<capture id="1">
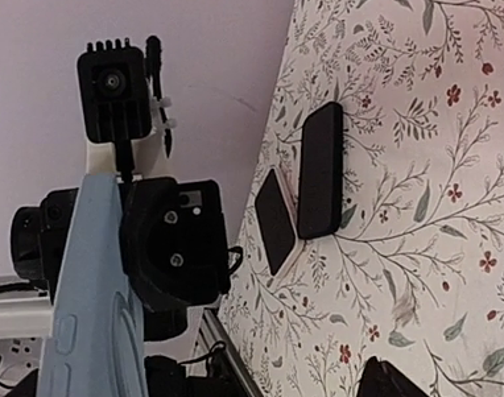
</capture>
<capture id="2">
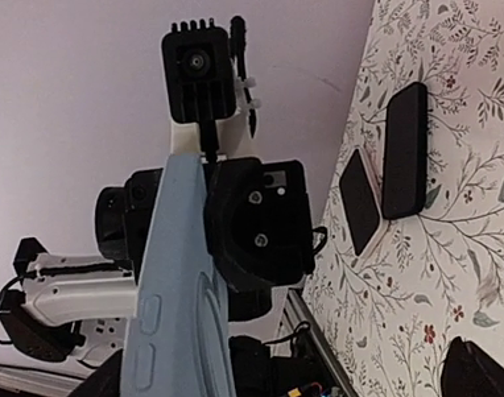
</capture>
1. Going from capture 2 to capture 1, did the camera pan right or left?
Right.
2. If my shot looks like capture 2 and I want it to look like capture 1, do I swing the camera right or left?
Right.
